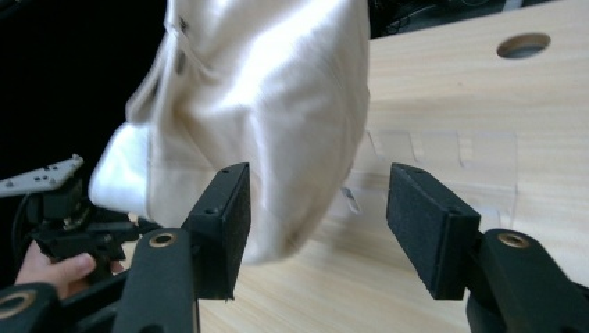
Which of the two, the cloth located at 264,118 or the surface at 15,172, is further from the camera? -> The surface at 15,172.
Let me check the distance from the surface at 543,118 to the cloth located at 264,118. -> Around 275 millimetres.
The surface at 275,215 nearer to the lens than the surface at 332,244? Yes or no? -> Yes.
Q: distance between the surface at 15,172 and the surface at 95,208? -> Around 776 millimetres.
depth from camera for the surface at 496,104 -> Around 313 millimetres.
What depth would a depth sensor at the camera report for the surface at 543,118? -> Around 278 millimetres.
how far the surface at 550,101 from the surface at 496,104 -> Around 43 millimetres.
